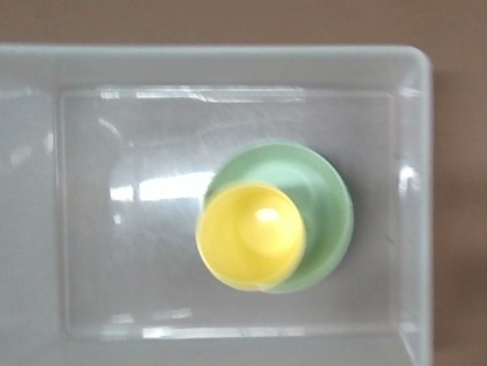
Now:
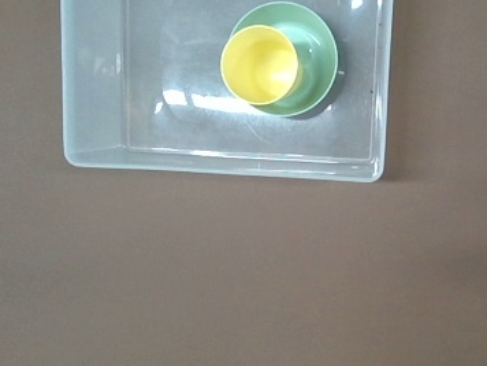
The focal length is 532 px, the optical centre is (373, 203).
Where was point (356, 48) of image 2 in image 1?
[370, 185]
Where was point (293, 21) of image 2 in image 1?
[288, 163]
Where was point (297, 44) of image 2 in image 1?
[295, 193]
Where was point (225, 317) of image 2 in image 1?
out of view
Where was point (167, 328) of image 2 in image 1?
out of view
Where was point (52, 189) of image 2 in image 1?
out of view
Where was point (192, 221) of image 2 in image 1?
out of view
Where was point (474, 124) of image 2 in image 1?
out of view
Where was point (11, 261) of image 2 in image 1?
out of view
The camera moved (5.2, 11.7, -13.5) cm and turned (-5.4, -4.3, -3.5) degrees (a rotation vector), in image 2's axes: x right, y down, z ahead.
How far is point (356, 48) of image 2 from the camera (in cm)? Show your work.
In image 1: (370, 185)
Lens distortion: small
Without the rotation = (370, 185) rotated by (5.4, 4.3, 3.5) degrees = (413, 135)
Parallax in y = 135 - 48 = 87 px
Pixels from centre = 135 - 203 = -68 px
Depth = (focal length · move down - pixels from centre · move ahead) / parallax = (532 · 11.7 - (-68) · (-13.5)) / 87 = (6224.4 - 918) / 87 = 5306.4 / 87 = 61.0 cm
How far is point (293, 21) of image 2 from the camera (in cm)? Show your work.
In image 1: (288, 163)
Lens distortion: small
Without the rotation = (288, 163) rotated by (5.4, 4.3, 3.5) degrees = (332, 109)
Parallax in y = 109 - 21 = 88 px
Pixels from centre = 109 - 203 = -94 px
Depth = (focal length · move down - pixels from centre · move ahead) / parallax = (532 · 11.7 - (-94) · (-13.5)) / 88 = (6224.4 - 1269) / 88 = 4955.4 / 88 = 56.3 cm
